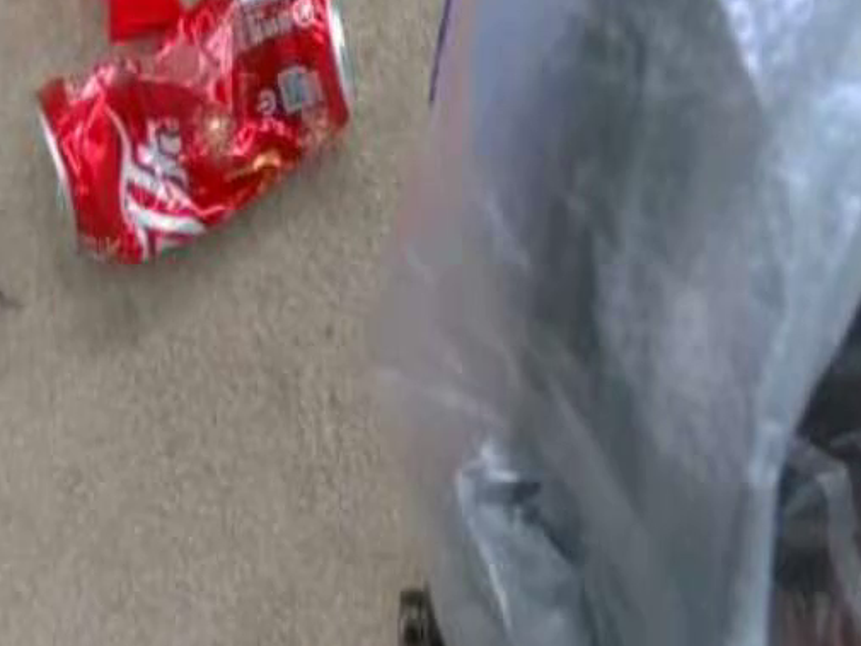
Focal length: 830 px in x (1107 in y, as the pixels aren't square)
I'm curious how long the crushed red can seen at (174, 137) is. (Unit: millimetres) No need to be exact.
129 mm end to end.
